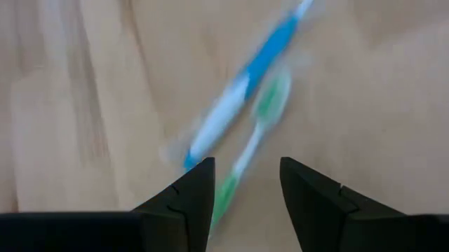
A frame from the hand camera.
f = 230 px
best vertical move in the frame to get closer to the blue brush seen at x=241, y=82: up
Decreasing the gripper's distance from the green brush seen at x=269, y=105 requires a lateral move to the right.
